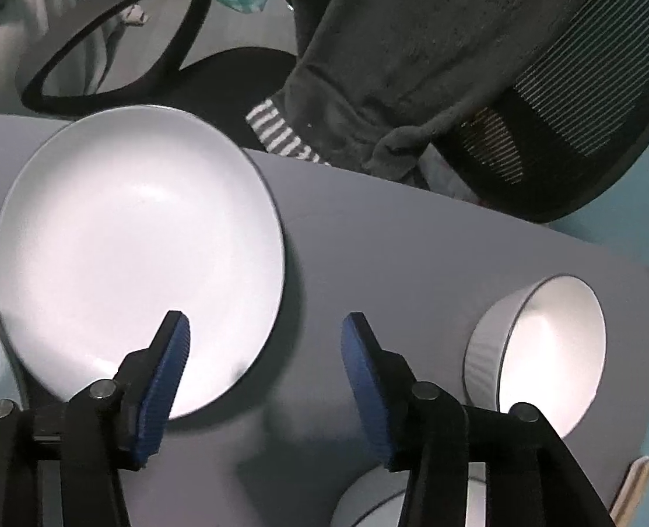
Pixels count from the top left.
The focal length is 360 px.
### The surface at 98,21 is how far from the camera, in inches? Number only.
10.2

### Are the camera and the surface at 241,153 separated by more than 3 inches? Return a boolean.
true

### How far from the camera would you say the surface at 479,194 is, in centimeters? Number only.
39.6

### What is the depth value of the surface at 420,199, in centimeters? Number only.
23.2

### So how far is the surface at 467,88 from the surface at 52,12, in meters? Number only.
0.913

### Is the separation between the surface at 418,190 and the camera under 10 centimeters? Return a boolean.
false

